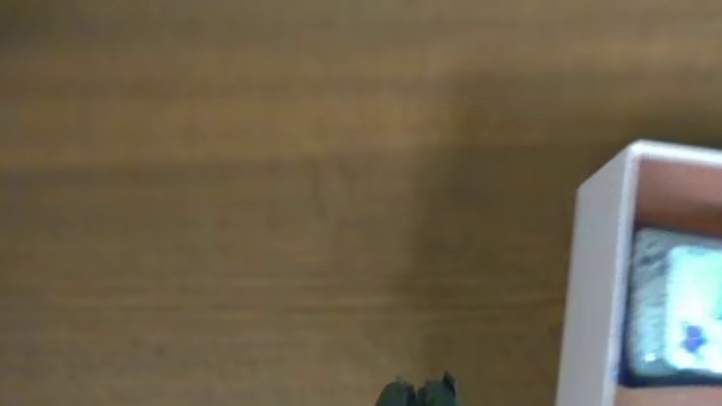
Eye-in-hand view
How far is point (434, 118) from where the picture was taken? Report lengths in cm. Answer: 36.4 cm
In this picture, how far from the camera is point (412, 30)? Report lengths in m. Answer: 0.377 m
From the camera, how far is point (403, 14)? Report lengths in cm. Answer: 37.9 cm
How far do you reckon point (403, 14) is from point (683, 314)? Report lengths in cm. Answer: 22.8 cm
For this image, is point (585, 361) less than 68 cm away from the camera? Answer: Yes
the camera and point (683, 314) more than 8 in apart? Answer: Yes
